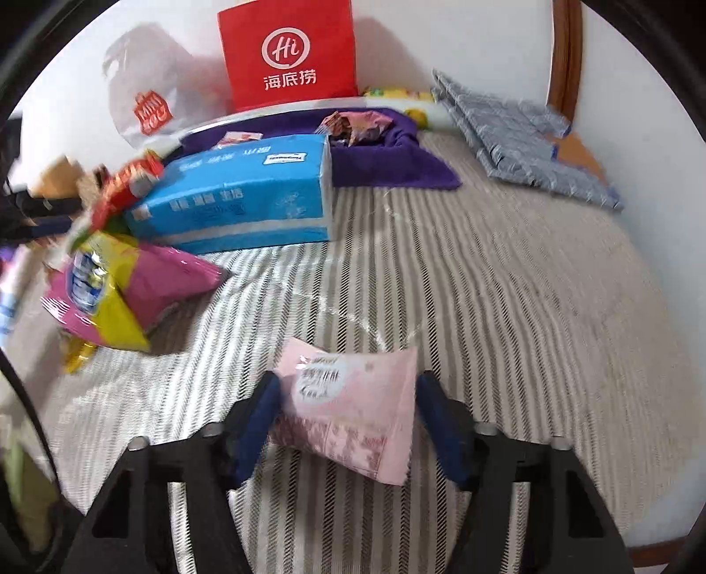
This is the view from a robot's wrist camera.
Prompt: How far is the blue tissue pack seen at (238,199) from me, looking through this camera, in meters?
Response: About 0.152 meters from the camera.

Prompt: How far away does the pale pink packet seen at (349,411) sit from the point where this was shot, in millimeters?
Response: Its depth is about 98 millimeters.

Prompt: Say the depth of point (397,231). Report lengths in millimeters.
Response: About 192 millimeters from the camera.

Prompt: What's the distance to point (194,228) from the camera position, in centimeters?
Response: Point (194,228) sits about 16.7 centimeters away.

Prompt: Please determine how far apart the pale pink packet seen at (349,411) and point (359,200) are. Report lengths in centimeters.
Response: Around 18.0 centimeters.

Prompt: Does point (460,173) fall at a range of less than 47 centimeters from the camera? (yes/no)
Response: yes

